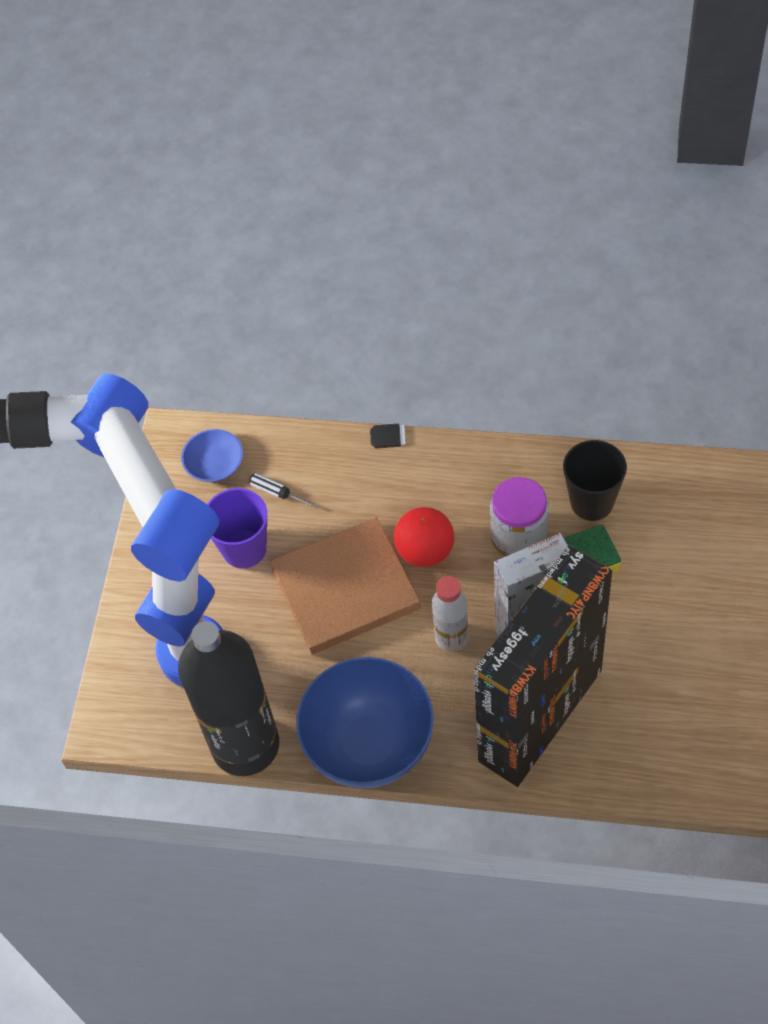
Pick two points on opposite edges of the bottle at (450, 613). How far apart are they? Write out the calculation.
Actual span ≈ 4.2 cm
Edges: (433, 615), (467, 612)
Span in the image = √((467 - 433)² + (615 - 612)²) = 34 px
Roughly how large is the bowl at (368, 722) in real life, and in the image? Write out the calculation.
Actual span ≈ 16.8 cm
Edges: (296, 722), (432, 722)
Span in the image = 432 - 296 = 136 px
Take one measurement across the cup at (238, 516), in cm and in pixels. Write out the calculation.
Actual span ≈ 10.9 cm
Edges: (235, 488), (244, 568)
Span in the image = √((244 - 235)² + (568 - 488)²) = 81 px
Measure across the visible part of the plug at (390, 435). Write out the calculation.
Actual span ≈ 4.7 cm
Edges: (370, 437), (404, 434)
Span in the image = √((404 - 370)² + (437 - 434)²) = 34 px
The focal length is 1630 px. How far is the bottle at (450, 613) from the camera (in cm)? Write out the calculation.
Distance from the camera = focal length · actual span / span in the image = 1630 · 4.2 / 34 = 201.4 cm
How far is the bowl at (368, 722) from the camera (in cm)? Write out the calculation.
Distance from the camera = focal length · actual span / span in the image = 1630 · 16.8 / 136 = 201.4 cm
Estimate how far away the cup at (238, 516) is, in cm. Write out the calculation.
Distance from the camera = focal length · actual span / span in the image = 1630 · 10.9 / 81 = 219.3 cm
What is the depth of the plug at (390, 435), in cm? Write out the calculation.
Distance from the camera = focal length · actual span / span in the image = 1630 · 4.7 / 34 = 225.3 cm
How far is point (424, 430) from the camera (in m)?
2.286
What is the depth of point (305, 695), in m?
2.016
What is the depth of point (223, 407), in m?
3.353
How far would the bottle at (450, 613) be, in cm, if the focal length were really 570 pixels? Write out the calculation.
Distance from the camera = focal length · actual span / span in the image = 570 · 4.2 / 34 = 70.4 cm
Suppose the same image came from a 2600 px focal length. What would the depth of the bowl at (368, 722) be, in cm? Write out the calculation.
Distance from the camera = focal length · actual span / span in the image = 2600 · 16.8 / 136 = 321.2 cm
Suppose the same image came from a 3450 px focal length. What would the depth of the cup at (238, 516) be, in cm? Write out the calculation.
Distance from the camera = focal length · actual span / span in the image = 3450 · 10.9 / 81 = 464.3 cm
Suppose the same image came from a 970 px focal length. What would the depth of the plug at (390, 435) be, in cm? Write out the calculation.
Distance from the camera = focal length · actual span / span in the image = 970 · 4.7 / 34 = 134.1 cm
